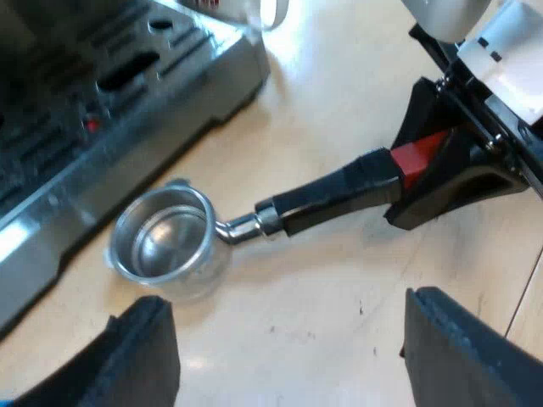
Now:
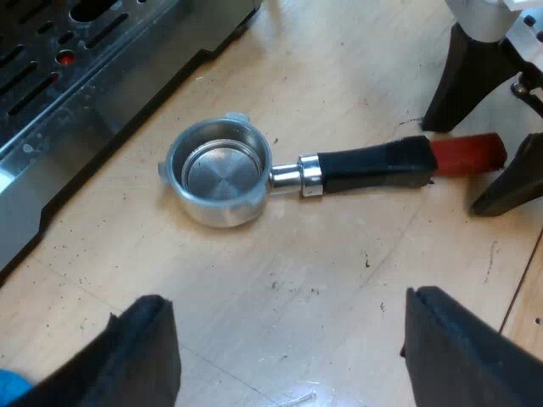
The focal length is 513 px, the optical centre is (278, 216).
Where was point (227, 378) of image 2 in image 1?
out of view
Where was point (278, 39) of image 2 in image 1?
[282, 107]
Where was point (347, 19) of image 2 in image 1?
[345, 90]
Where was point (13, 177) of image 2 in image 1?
[38, 224]
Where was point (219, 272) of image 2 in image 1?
[221, 316]
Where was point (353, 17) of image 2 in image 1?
[351, 88]
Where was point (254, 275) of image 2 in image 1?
[254, 319]
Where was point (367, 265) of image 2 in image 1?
[361, 312]
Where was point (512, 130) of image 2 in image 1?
hidden
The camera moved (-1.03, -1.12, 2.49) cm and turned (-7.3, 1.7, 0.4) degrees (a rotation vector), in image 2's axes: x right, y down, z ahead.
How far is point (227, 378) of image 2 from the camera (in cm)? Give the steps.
In image 1: out of view, so can't triangulate
Depth ≈ 27.0 cm
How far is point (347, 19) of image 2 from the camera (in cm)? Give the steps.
In image 1: (345, 90)
Lens distortion: small
Corrected for the turn = (345, 90) rotated by (7.3, -1.7, -0.4) degrees = (331, 18)
Disparity in x = 331 − 347 = -16 px
Pixels from centre = 331 − 278 = 53 px
Depth = (focal length × move right − pixels from centre × move ahead) / disparity = (513 × (-1.03) − 53 × 2.49) / (-16) = (-528.39 − 131.97) / (-16) = -660.36 / (-16) = 41.3 cm
